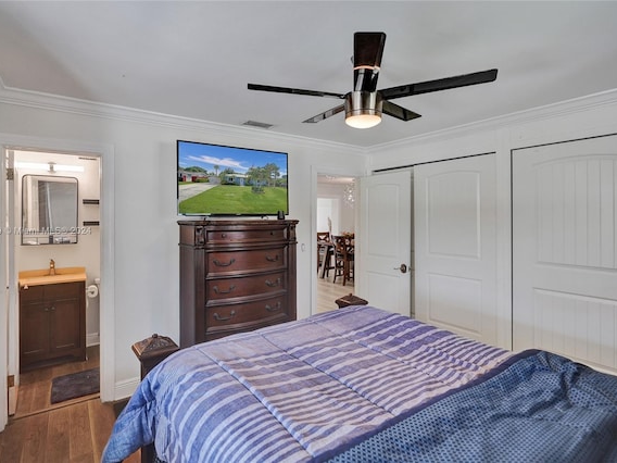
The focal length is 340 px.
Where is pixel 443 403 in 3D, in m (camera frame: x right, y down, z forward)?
(0.44, 0.56, 1.14)

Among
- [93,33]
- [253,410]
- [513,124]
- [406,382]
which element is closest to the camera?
[253,410]

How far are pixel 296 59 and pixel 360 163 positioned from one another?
99.2 inches

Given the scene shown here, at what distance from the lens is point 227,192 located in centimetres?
320

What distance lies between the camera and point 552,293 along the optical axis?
284 centimetres

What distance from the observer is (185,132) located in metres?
3.03

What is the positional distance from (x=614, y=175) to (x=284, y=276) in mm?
2580

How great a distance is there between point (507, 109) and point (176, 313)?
3.27 meters

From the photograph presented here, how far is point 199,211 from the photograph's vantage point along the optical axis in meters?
3.04

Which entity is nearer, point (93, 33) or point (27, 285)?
point (93, 33)

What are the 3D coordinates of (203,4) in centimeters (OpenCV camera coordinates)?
(-44, -96, 144)

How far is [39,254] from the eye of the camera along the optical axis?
11.3 ft

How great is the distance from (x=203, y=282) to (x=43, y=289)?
1839 millimetres

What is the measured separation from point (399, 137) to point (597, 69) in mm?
1820

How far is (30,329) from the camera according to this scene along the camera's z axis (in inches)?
124

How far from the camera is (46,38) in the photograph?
1656 mm

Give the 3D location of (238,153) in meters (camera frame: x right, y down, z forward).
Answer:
(-0.67, -0.74, 3.27)

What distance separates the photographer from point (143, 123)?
2807mm

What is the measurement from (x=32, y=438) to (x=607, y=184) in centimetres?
436

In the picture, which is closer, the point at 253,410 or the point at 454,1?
the point at 253,410

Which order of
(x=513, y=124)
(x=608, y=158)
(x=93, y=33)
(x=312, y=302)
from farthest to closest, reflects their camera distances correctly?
(x=312, y=302), (x=513, y=124), (x=608, y=158), (x=93, y=33)

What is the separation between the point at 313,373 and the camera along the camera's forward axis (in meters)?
1.38

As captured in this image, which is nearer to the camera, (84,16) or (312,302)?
(84,16)
